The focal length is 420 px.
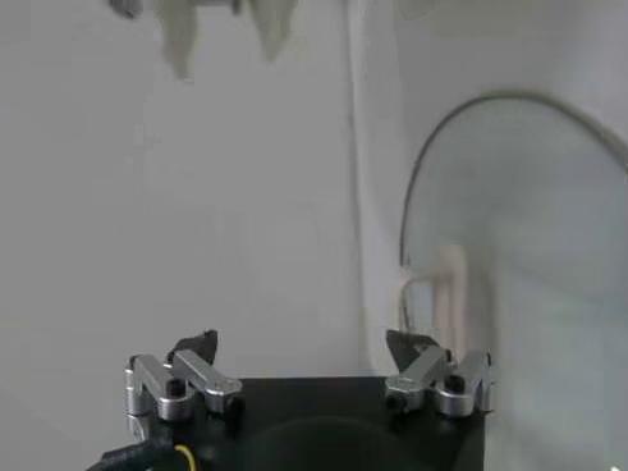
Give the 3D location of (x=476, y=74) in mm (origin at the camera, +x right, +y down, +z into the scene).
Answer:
(102, -102, 275)

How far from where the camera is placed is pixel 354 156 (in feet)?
1.806

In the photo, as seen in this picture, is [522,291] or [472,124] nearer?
[522,291]

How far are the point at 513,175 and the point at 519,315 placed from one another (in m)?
0.082

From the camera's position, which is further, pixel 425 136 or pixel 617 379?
pixel 425 136

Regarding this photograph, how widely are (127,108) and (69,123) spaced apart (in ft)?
0.238

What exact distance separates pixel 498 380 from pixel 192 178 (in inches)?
15.97

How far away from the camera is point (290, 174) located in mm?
551

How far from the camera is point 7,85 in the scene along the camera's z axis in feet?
1.536

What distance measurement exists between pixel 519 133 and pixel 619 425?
0.150 meters

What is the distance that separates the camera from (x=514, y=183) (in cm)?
25.0

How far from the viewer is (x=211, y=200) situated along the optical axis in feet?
1.767

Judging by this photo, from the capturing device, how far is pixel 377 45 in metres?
0.433

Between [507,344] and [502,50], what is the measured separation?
176 millimetres

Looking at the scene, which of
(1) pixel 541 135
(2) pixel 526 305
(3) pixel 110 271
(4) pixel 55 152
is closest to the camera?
(1) pixel 541 135

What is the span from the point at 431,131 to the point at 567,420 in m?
0.214

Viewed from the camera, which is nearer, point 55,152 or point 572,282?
point 572,282

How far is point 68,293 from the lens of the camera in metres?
0.530

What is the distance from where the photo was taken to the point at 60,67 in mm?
476

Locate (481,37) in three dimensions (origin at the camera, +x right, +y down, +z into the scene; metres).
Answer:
(0.102, -0.121, 0.265)

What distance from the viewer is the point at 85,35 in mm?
474

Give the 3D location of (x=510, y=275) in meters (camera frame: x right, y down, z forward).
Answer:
(0.117, 0.024, 0.261)

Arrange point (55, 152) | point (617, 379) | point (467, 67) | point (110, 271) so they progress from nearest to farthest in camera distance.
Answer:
point (617, 379) → point (467, 67) → point (55, 152) → point (110, 271)
